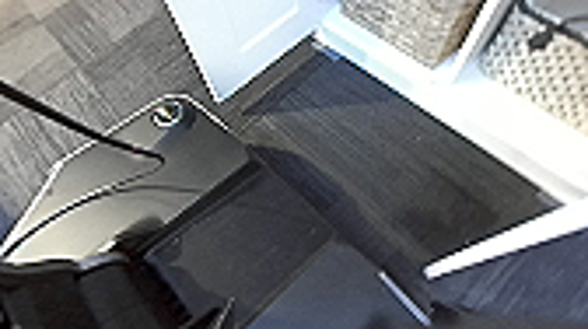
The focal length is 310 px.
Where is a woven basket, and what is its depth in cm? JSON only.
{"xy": [544, 75], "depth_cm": 61.5}
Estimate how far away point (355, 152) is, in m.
0.777
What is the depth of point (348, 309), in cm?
40.3
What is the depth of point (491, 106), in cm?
69.6
